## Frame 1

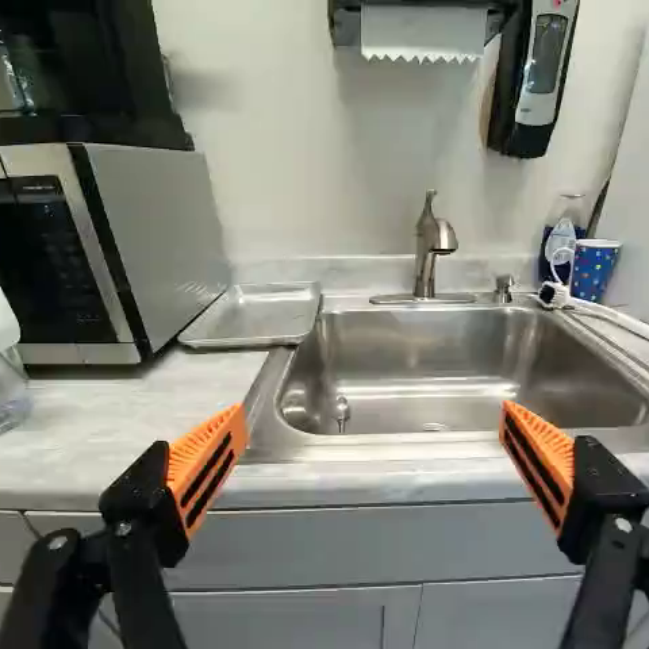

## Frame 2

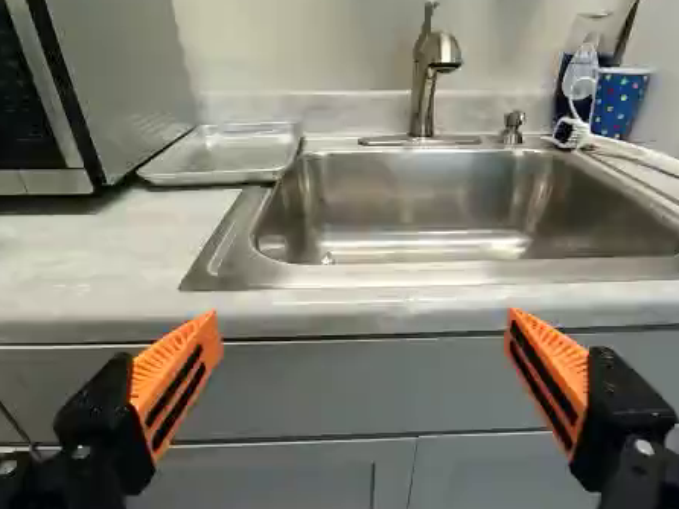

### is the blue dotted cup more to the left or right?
Right

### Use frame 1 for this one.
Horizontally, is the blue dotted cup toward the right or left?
Right

